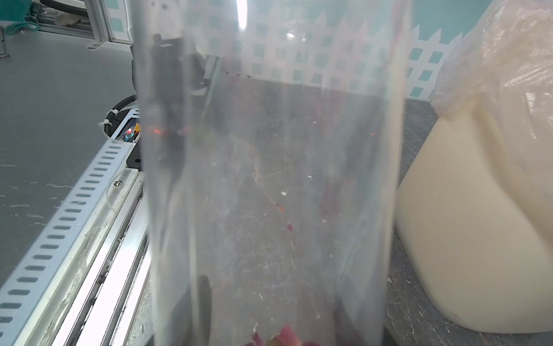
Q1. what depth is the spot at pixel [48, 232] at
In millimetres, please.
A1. ~285 mm

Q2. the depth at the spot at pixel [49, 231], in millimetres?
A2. ~286 mm

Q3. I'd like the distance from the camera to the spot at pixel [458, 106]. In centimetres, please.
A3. ~24 cm

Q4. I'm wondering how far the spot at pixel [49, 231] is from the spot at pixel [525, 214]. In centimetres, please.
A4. ~46 cm

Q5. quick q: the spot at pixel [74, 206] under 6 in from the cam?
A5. no

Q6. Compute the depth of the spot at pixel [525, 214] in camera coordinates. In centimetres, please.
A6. ~19 cm

